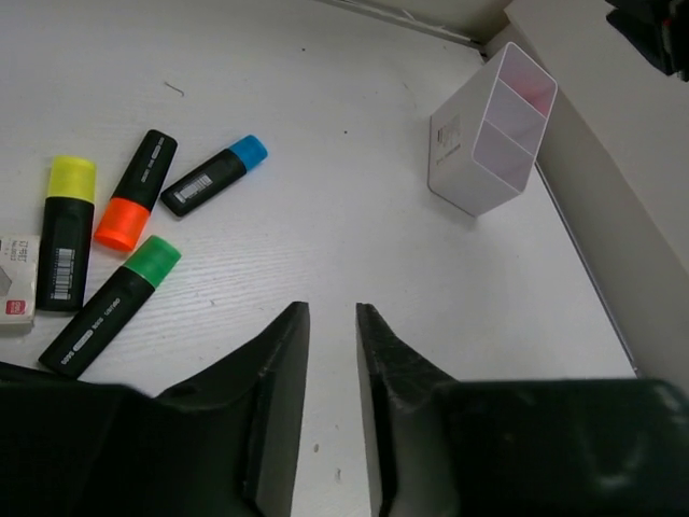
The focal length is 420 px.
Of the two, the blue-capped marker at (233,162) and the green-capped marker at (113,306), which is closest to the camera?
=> The green-capped marker is nearer.
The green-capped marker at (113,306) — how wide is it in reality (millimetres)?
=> Probably around 26 mm.
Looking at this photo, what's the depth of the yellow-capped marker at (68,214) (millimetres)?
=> It's roughly 267 mm from the lens.
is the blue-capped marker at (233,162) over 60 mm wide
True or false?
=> false
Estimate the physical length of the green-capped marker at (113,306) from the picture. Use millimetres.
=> It's 104 mm long.
